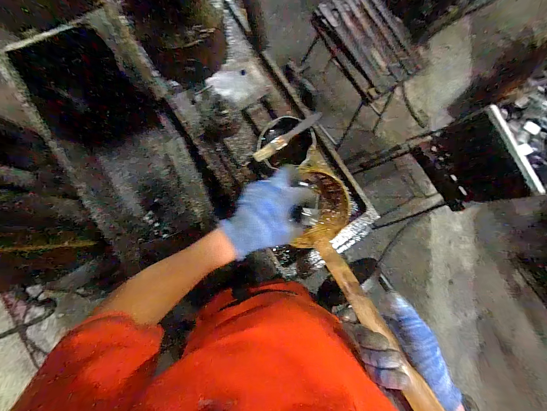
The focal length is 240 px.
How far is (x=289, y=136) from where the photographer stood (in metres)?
0.438

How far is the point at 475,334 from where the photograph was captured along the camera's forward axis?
4.285 feet

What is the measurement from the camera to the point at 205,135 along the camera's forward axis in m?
0.479

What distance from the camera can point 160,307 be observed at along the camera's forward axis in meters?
0.284

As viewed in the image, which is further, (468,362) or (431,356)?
(468,362)

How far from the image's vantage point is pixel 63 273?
1.163ft

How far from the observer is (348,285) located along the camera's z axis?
346 millimetres

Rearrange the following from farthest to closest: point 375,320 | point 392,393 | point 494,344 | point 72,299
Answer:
1. point 494,344
2. point 72,299
3. point 375,320
4. point 392,393

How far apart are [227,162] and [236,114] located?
10.0 cm

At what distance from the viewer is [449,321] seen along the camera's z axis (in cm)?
133.3

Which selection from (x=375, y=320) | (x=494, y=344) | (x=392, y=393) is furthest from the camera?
(x=494, y=344)

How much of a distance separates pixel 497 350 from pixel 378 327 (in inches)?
61.99

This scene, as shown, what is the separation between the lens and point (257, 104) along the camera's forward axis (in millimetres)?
494

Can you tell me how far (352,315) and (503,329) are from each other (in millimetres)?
1542

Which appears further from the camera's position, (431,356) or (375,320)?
(375,320)

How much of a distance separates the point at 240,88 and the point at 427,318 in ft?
4.962

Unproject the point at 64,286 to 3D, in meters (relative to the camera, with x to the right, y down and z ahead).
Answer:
(-0.316, 0.122, 0.357)

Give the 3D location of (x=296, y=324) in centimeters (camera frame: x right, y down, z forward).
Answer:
(3.3, 17.3, 34.2)

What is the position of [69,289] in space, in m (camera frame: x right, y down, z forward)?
(-0.314, 0.130, 0.364)

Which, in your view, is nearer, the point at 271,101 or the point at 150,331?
the point at 150,331

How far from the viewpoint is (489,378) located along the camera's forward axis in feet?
4.267

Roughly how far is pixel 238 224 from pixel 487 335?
5.599 feet

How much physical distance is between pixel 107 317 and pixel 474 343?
5.874 feet
